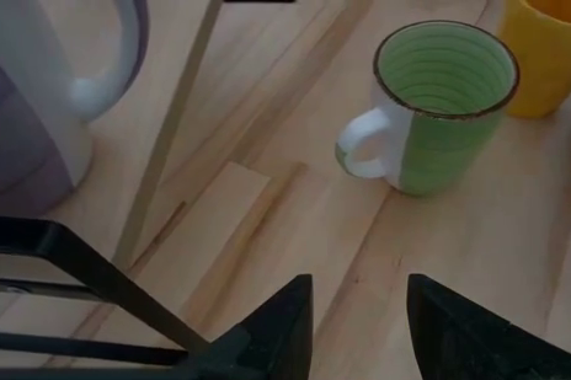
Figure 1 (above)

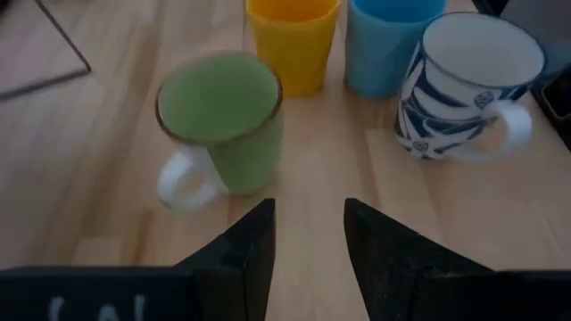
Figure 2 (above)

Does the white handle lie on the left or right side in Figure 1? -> left
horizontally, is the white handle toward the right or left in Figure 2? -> right
